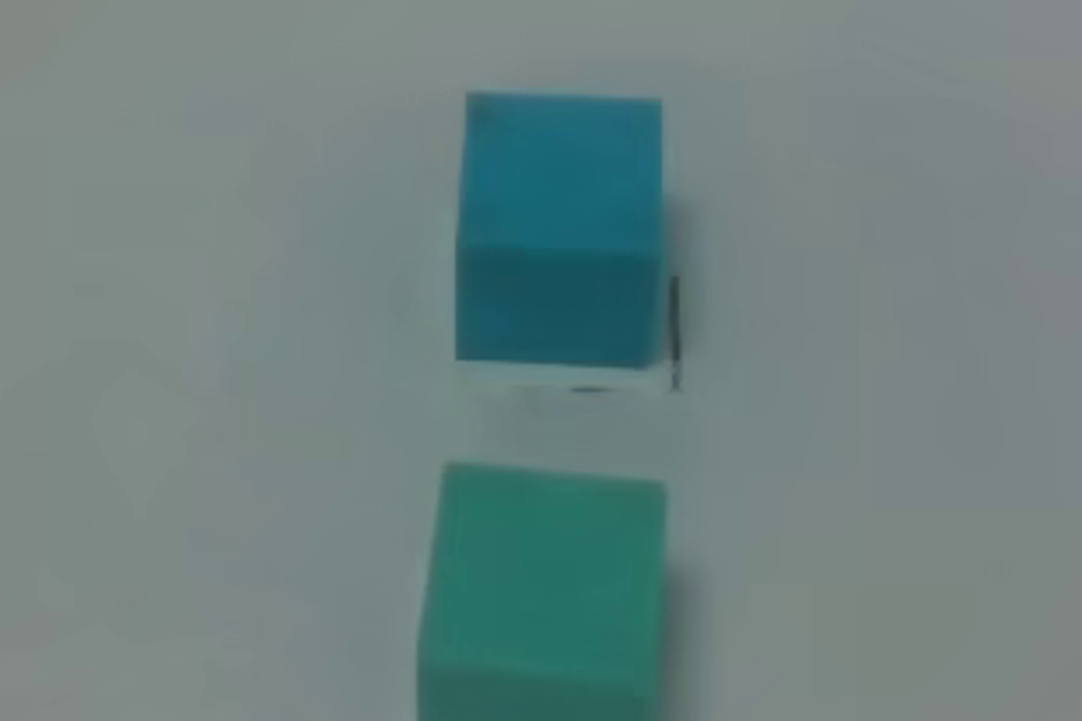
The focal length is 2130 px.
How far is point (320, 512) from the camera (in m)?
0.420
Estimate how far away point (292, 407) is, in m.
0.435
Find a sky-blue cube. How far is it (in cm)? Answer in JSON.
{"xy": [562, 215], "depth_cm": 41.7}
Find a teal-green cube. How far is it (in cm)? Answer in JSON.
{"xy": [544, 586], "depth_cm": 37.0}
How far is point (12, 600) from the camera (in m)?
0.407
